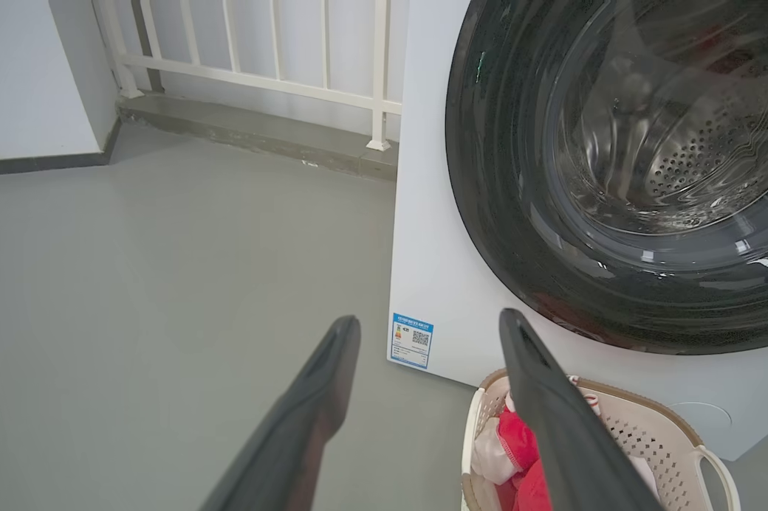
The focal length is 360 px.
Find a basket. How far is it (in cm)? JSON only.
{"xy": [655, 436], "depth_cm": 43.9}
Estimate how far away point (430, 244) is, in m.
0.43
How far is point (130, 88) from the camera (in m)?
1.19
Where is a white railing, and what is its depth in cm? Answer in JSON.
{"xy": [126, 60], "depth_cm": 112.9}
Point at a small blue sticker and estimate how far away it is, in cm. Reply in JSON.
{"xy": [412, 332], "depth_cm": 50.1}
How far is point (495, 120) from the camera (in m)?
0.35
